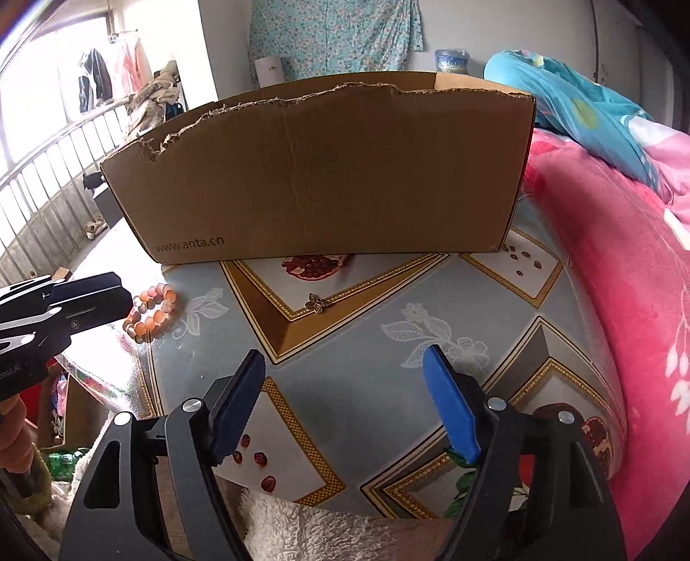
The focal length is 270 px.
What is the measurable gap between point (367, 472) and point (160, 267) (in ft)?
0.765

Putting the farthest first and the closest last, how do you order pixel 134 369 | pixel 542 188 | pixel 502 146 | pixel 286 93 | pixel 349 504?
pixel 286 93 → pixel 542 188 → pixel 134 369 → pixel 502 146 → pixel 349 504

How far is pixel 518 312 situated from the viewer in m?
0.133

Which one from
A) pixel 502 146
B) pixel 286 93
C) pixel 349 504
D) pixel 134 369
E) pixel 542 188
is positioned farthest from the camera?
pixel 286 93

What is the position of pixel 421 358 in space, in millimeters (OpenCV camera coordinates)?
(40, 37, 126)

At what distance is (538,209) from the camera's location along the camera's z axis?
217 millimetres

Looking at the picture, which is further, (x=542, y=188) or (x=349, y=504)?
(x=542, y=188)

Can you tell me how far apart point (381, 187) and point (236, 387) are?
12.3cm

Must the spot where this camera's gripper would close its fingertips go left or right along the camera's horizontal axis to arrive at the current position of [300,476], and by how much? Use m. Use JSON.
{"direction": "left", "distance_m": 0.019}

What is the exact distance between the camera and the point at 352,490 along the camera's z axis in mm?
86

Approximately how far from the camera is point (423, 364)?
0.369 ft

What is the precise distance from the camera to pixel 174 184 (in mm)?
141

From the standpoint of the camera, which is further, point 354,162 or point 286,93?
point 286,93

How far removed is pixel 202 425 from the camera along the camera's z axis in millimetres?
64

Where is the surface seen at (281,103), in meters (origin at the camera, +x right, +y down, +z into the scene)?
(-0.030, -0.090, 0.106)

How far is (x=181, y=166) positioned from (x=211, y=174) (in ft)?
0.075

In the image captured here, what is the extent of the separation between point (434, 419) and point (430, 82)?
343 mm

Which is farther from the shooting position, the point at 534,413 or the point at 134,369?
the point at 134,369

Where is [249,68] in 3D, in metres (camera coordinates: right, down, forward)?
(-0.739, -1.737, 1.496)

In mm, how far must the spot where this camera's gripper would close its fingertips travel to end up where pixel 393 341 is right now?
27

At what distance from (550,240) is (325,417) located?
21.9 cm

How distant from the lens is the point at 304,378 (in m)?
0.125

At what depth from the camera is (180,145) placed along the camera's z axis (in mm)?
120

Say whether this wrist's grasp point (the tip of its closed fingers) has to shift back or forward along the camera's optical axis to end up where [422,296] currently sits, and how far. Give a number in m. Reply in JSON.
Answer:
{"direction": "forward", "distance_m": 0.023}

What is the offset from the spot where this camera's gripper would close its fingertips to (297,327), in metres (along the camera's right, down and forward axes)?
(-0.026, -0.013, 0.018)

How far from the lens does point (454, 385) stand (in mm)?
80

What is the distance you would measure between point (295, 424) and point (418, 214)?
0.440 feet
